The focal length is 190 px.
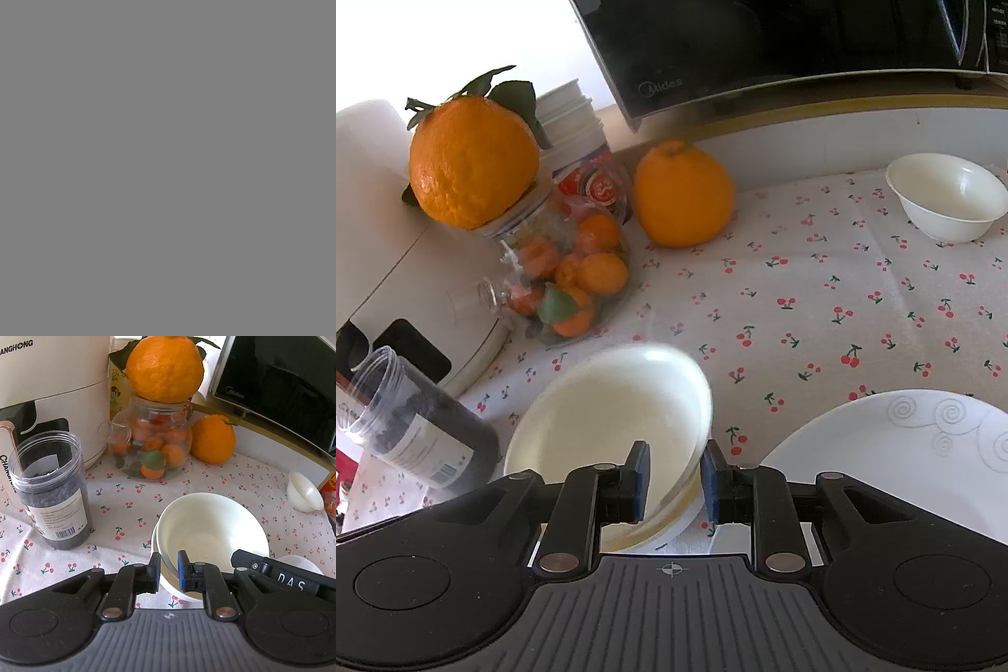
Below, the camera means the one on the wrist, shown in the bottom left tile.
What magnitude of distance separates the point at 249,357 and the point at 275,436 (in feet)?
0.732

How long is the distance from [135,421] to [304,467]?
0.490 metres

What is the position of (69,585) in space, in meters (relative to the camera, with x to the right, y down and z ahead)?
(-0.045, 0.037, 0.074)

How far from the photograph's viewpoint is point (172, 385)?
0.185 m

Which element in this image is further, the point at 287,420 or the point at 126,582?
the point at 287,420

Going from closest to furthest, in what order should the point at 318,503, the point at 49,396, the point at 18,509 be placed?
the point at 49,396 < the point at 18,509 < the point at 318,503

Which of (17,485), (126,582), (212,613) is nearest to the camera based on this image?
(212,613)

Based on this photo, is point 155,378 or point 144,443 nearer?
point 155,378

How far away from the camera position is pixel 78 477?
157mm

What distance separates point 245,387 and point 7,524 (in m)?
0.468

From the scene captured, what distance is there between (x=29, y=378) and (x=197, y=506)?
236 millimetres

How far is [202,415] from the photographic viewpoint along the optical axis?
40.9 cm

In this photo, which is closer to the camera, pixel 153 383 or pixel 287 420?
pixel 153 383

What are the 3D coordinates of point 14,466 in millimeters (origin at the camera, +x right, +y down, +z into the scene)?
(-148, -38, 139)

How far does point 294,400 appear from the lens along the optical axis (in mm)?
299

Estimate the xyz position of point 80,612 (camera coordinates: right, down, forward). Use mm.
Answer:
(-30, 37, 54)

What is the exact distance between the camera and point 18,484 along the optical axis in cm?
12.0

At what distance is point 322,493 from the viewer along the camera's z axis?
60.8cm

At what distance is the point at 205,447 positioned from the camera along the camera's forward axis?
339 mm

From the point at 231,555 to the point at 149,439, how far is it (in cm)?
19.2

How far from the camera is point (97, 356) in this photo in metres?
0.171

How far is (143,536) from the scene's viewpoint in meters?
0.242

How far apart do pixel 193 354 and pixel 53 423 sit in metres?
0.183
